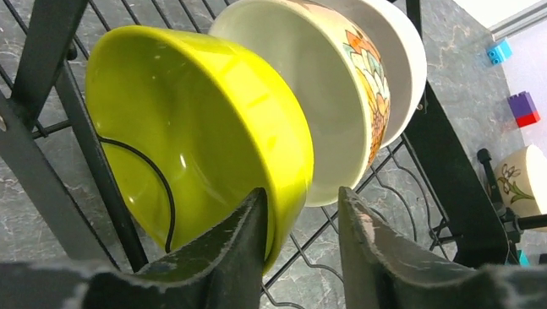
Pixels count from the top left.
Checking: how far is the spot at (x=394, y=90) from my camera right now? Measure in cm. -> about 20.9 centimeters
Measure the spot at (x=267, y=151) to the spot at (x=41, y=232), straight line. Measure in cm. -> about 12.7 centimeters
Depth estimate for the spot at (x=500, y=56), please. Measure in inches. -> about 25.2 inches
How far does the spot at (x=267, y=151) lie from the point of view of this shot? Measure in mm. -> about 115 millimeters
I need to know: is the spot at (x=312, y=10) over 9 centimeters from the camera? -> yes
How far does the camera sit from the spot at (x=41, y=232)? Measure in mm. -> about 178 millimeters
